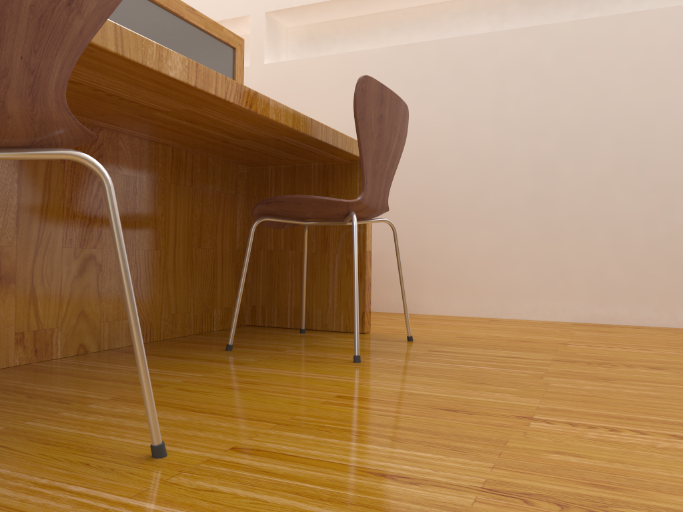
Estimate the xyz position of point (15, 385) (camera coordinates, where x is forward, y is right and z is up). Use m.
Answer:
(1.09, -0.60, -0.24)

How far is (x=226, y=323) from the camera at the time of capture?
1.97 m

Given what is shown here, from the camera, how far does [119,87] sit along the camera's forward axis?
1.11m

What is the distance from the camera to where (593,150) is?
2.33 metres

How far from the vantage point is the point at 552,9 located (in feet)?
8.55

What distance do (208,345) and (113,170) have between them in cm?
52

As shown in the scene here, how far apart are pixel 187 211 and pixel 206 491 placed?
1.27 meters

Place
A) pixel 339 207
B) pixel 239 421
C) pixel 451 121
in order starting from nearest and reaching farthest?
pixel 239 421, pixel 339 207, pixel 451 121

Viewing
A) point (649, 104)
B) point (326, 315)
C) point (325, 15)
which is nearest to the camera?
point (326, 315)

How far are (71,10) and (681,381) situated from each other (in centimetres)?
126

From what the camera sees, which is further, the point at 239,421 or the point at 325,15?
the point at 325,15

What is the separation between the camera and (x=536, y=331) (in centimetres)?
203

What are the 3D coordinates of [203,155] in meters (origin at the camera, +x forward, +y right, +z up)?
(1.85, -0.43, 0.31)

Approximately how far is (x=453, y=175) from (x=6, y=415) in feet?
6.67

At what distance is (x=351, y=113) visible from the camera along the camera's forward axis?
2761mm

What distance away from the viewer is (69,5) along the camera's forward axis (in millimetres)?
611

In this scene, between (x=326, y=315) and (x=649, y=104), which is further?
(x=649, y=104)

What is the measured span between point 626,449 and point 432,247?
6.07ft

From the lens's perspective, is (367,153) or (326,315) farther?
(326,315)

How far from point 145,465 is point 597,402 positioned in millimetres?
751

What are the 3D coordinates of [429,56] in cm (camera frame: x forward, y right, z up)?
(261, 39, 88)

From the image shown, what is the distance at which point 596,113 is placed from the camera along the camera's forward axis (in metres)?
2.33

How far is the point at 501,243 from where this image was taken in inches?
97.3
